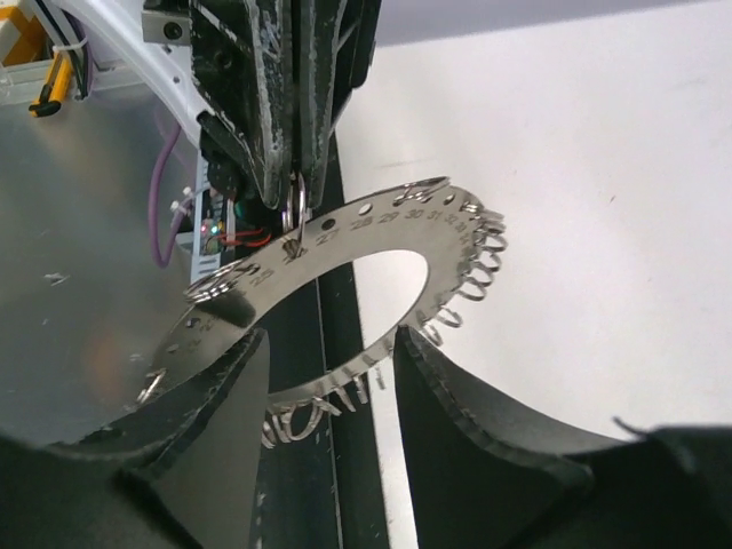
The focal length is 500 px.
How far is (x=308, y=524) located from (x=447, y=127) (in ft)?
1.446

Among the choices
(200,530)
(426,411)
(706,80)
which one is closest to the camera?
(200,530)

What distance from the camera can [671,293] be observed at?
18.33 inches

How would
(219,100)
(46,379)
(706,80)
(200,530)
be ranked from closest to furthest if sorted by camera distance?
(200,530), (219,100), (46,379), (706,80)

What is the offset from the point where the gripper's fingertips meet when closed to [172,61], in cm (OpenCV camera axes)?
(-14.3, -18.8, 23.2)

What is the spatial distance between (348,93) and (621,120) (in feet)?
1.641

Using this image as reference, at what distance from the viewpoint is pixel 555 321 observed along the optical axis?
456 mm

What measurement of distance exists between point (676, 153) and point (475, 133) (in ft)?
0.694

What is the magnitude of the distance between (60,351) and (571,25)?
0.725 m

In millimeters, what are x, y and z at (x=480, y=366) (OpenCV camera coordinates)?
(100, 81, 438)

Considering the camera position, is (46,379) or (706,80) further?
(706,80)

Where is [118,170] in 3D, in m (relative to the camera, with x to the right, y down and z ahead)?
(-0.295, -0.123, 0.569)

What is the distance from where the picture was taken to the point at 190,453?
6.5 centimetres

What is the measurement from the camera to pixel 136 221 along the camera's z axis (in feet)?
1.743

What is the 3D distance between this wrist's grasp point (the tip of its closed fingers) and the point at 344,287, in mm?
336

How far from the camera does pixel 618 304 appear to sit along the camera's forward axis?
462 mm

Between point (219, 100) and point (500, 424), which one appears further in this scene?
point (219, 100)

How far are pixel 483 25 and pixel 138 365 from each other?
60.8cm

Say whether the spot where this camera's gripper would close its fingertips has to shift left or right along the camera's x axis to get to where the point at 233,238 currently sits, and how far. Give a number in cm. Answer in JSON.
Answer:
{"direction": "left", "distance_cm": 12.7}

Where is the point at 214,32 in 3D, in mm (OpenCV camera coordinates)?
(-50, -79, 159)

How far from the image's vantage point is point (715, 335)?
1.458ft

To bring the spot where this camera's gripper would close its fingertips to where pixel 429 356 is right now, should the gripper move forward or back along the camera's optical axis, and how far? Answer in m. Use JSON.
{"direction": "back", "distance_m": 0.030}

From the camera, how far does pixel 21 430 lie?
1.382 feet

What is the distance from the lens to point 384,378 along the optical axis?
0.435 meters

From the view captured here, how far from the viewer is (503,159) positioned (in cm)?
55.4

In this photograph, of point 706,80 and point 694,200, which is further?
point 706,80

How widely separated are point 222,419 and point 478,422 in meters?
0.043
